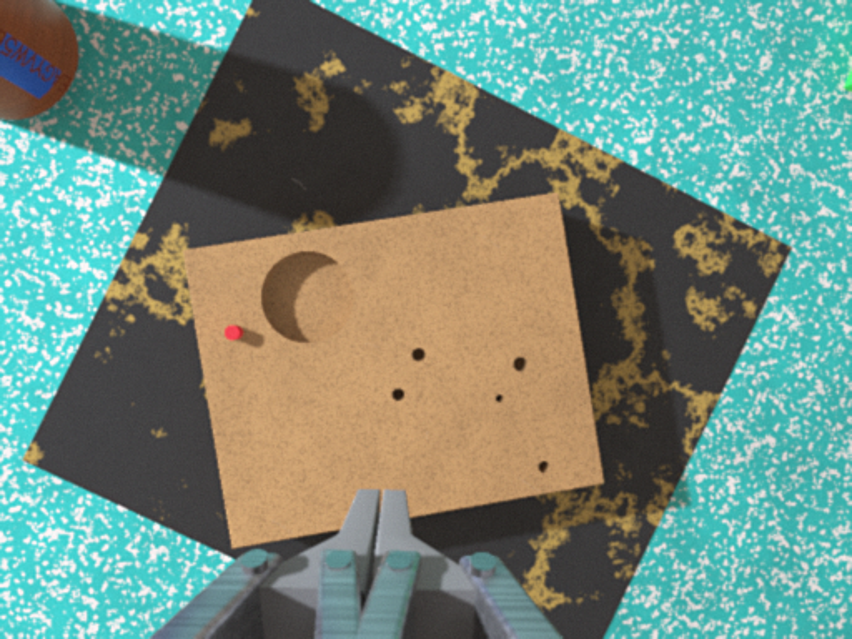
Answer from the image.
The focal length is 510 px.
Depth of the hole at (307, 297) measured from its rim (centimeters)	0.9cm
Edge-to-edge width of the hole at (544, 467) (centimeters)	0.6cm
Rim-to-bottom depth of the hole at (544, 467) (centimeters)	0.7cm
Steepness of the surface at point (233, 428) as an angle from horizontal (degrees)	0°
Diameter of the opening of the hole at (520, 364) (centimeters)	0.8cm
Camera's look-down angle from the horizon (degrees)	88°
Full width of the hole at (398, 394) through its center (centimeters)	0.7cm
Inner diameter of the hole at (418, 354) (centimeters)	0.7cm
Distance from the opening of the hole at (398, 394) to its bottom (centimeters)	1.0cm
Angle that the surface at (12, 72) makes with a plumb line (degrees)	0°
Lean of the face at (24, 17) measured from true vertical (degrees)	0°
